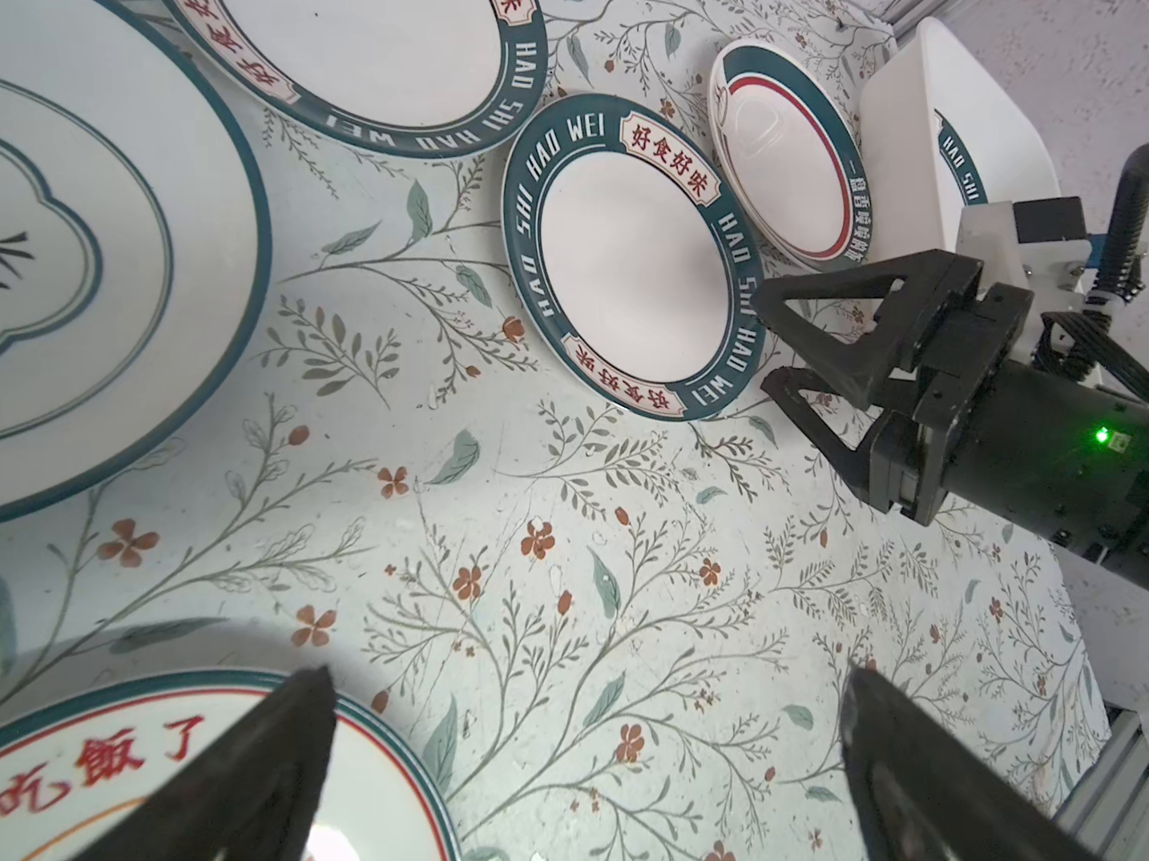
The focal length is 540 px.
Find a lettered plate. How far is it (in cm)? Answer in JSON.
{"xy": [376, 23], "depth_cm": 25.5}
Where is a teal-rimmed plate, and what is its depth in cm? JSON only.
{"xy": [18, 798], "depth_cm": 14.2}
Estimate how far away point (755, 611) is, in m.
0.303
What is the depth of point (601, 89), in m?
0.324
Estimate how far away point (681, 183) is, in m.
0.344
